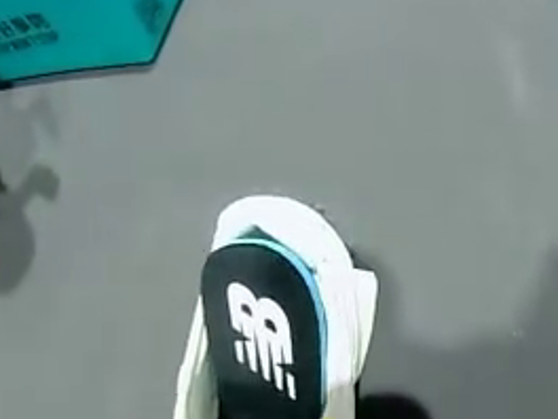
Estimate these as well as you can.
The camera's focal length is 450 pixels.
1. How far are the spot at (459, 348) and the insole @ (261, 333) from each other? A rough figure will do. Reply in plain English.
The Euclidean distance from the spot at (459, 348) to the insole @ (261, 333) measures 6 in.
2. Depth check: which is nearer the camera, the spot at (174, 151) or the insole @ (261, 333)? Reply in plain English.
The spot at (174, 151) and the insole @ (261, 333) differ in depth, and the closer of them is the insole @ (261, 333).
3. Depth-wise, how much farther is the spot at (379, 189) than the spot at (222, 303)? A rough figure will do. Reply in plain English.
The distance from the camera to the spot at (379, 189) minus the distance to the spot at (222, 303) comes out to 4 in.
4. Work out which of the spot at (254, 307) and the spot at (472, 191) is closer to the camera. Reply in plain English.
When the spot at (254, 307) and the spot at (472, 191) are compared by distance to the camera, the closer is the spot at (254, 307).
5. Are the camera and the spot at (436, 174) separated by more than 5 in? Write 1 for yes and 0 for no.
1
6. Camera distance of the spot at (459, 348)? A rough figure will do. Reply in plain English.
The spot at (459, 348) appears at a camera distance of 10 in.
